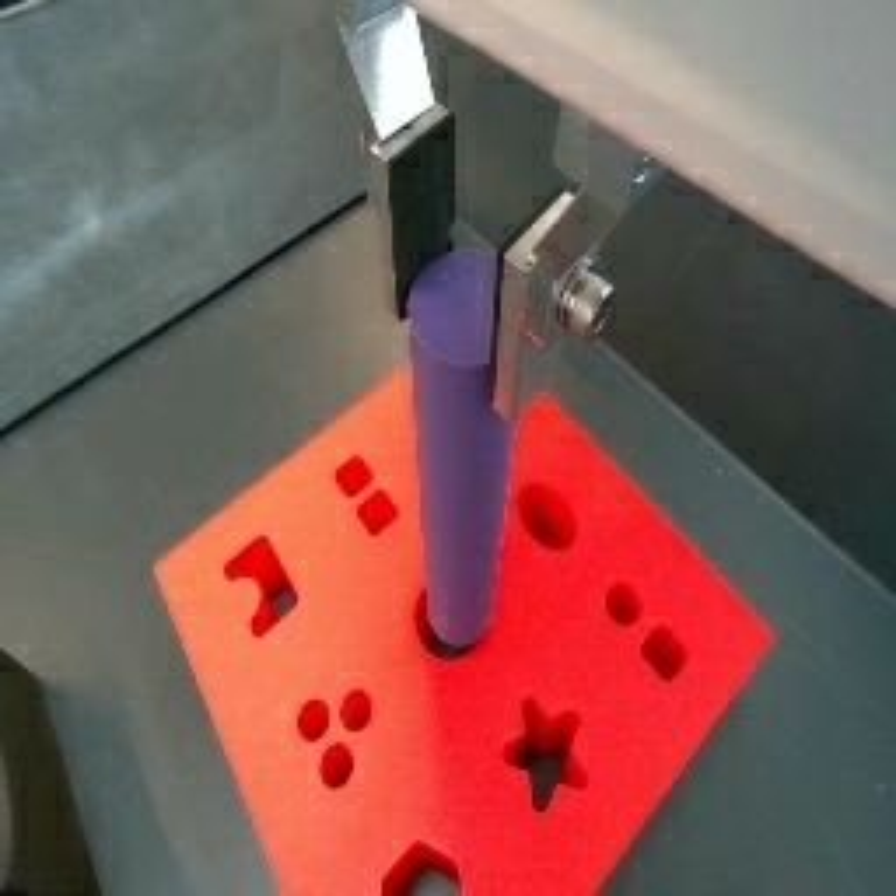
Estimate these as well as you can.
> I need the length of the long slim purple cylinder. Measure in cm. Round it. Digits only.
14
> Would you mind estimating how wide the long slim purple cylinder is (cm)? Round it. Digits only.
3
